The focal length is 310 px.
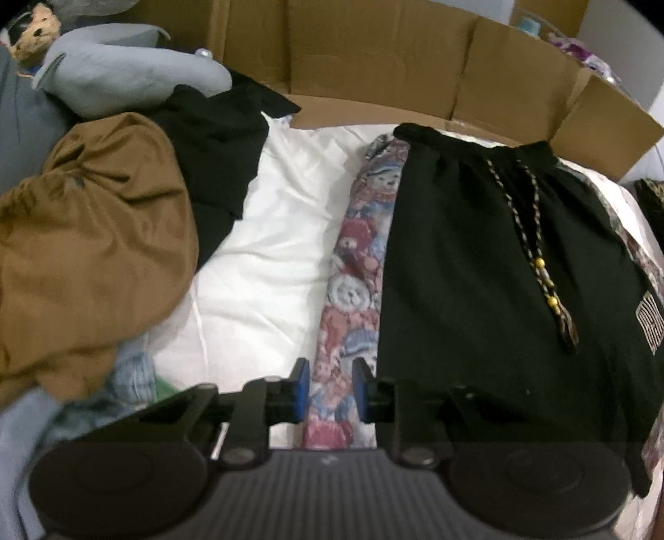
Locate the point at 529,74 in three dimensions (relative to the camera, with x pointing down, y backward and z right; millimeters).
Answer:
(-366, -335, 336)

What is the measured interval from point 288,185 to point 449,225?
0.179 meters

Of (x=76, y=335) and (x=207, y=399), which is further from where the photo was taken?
(x=76, y=335)

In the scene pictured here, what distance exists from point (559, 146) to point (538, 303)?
0.393 metres

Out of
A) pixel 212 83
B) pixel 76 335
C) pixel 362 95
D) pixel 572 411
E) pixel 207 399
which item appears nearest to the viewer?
pixel 207 399

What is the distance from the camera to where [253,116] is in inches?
11.24

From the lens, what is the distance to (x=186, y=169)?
0.260 m

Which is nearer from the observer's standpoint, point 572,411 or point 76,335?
point 76,335

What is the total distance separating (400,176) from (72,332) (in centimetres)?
32.3

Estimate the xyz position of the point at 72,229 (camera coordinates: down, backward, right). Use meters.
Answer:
(-0.055, -0.196, -0.227)

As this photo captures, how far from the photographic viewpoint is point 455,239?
295 mm

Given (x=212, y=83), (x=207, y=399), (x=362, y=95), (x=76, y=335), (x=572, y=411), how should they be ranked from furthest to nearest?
(x=362, y=95), (x=212, y=83), (x=572, y=411), (x=76, y=335), (x=207, y=399)

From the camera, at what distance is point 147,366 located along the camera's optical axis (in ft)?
0.706

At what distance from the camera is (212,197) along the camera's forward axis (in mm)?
272

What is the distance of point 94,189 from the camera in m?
0.205

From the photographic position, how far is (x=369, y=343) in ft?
0.814

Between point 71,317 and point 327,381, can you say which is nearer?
point 71,317

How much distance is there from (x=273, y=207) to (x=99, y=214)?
17.6 centimetres

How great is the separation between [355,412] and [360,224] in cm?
16.6

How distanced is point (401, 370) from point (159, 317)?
199 millimetres

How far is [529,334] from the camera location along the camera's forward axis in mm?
254

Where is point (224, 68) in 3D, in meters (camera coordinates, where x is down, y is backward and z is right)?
(-0.313, -0.328, -0.147)

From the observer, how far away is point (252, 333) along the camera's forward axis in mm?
254
